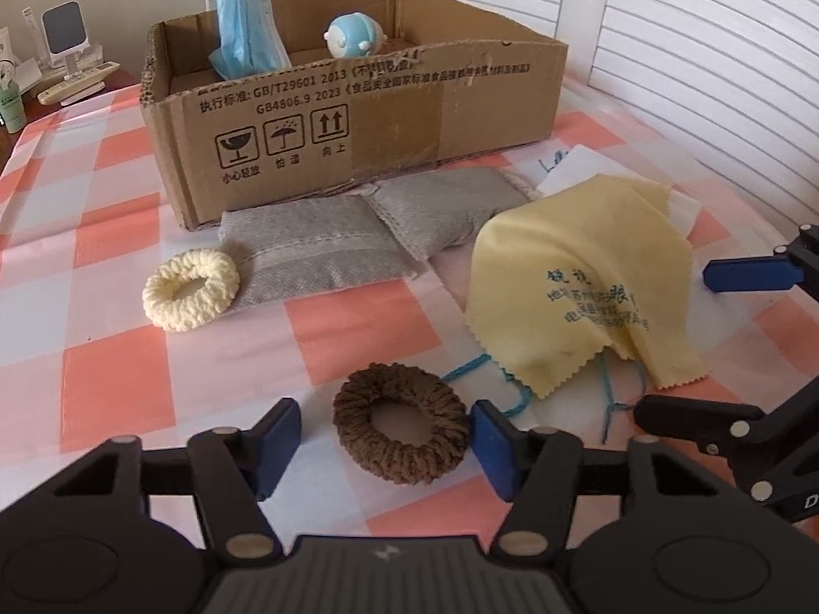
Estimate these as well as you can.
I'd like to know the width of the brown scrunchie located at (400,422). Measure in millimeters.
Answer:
46 millimeters, roughly.
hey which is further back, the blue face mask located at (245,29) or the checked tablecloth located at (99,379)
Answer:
I think the blue face mask.
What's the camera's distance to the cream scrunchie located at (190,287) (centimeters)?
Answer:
It's roughly 19.3 centimeters from the lens.
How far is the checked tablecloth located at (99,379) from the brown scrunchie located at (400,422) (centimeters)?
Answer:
Straight line: 13.0 centimeters.
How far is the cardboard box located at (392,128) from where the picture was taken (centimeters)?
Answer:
24.2 centimeters or so.
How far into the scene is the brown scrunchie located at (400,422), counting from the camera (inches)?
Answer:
It's about 5.9 inches away.
